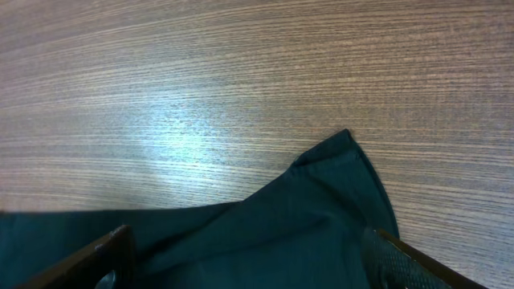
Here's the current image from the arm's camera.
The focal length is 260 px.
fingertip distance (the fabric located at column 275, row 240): 108 mm
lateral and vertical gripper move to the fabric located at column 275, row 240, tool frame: right 16 mm and down 76 mm
